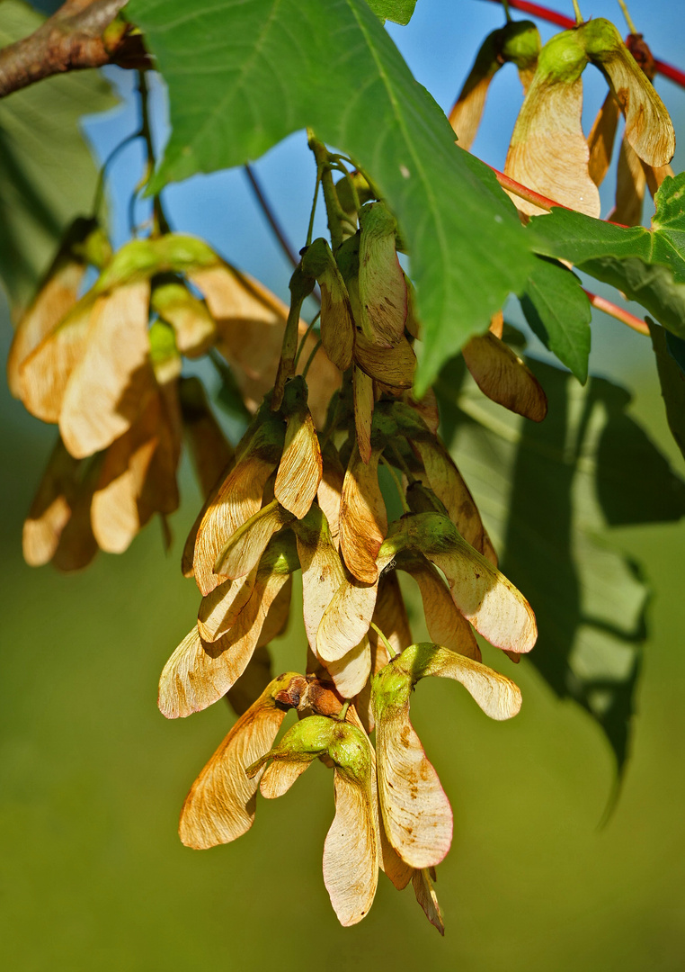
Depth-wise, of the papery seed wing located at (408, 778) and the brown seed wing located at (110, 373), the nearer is the papery seed wing.
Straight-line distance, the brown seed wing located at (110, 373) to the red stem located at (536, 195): 10.2 centimetres.
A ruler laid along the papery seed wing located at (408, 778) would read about 3.0 centimetres.
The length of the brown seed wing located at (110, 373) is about 4.0 centimetres.
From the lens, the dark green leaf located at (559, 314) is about 19.8 centimetres away.
